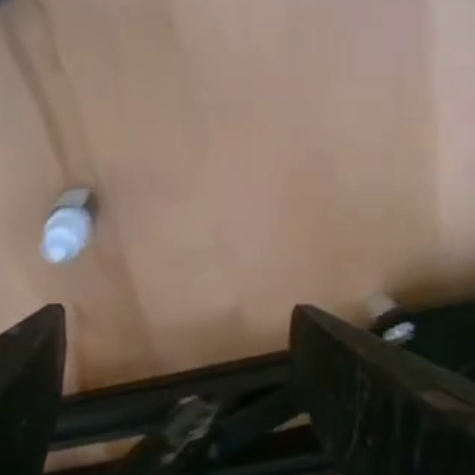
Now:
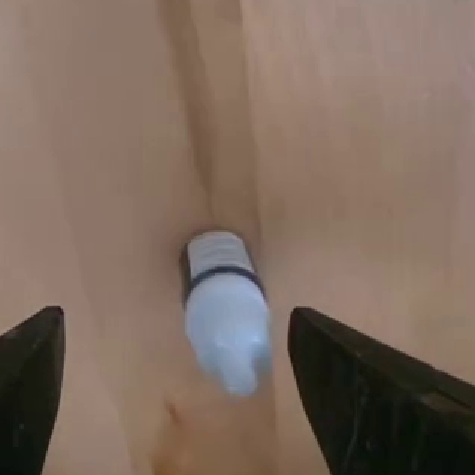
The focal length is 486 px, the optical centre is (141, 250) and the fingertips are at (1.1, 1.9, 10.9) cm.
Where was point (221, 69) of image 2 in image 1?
[59, 99]
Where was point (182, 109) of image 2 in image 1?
[42, 123]
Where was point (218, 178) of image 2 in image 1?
[69, 159]
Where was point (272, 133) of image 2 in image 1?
[94, 131]
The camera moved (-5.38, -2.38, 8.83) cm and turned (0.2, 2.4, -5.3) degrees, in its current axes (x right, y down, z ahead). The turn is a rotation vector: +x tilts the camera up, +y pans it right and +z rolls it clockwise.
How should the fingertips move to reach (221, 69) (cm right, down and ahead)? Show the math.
In image 1: (59, 99)
Lens distortion: small
Without the rotation = (59, 99) rotated by (-0.2, -2.4, 5.3) degrees = (52, 92)
Parallax in x = 52 − 221 = -169 px
Pixels from centre = 52 − 141 = -89 px
Depth = (focal length × move right − pixels from centre × move ahead) ÷ parallax = (486 × (-5.38) − (-89) × 8.83) ÷ (-169) = (-2614.68 − (-785.87)) ÷ (-169) = -1828.81 ÷ (-169) = 10.8 cm
Right of the camera = (x − centre x) × depth ÷ focal length = (221 − 141) × 10.8 ÷ 486 = 1.8 cm
Down from the camera = (y − centre y) × depth ÷ focal length = (69 − 250) × 10.8 ÷ 486 = -4.0 cm
From the fingertips = (right, down, depth) − fingertips = (1.8, -4.0, 10.8) − (1.1, 1.9, 10.9) = (0.7, -5.9, -0.1) cm
Would closing now pinch that exact spot? no
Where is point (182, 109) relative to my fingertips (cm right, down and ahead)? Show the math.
In image 1: (42, 123)
Lens distortion: small
Without the rotation = (42, 123) rotated by (-0.2, -2.4, 5.3) degrees = (33, 114)
Parallax in x = 33 − 182 = -149 px
Pixels from centre = 33 − 141 = -108 px
Depth = (focal length × move right − pixels from centre × move ahead) ÷ parallax = (486 × (-5.38) − (-108) × 8.83) ÷ (-149) = (-2614.68 − (-953.64)) ÷ (-149) = -1661.04 ÷ (-149) = 11.1 cm
Right of the camera = (x − centre x) × depth ÷ focal length = (182 − 141) × 11.1 ÷ 486 = 0.9 cm
Down from the camera = (y − centre y) × depth ÷ focal length = (109 − 250) × 11.1 ÷ 486 = -3.2 cm
From the fingertips = (right, down, depth) − fingertips = (0.9, -3.2, 11.1) − (1.1, 1.9, 10.9) = (-0.2, -5.1, 0.2) cm
Would closing now pinch that exact spot? no
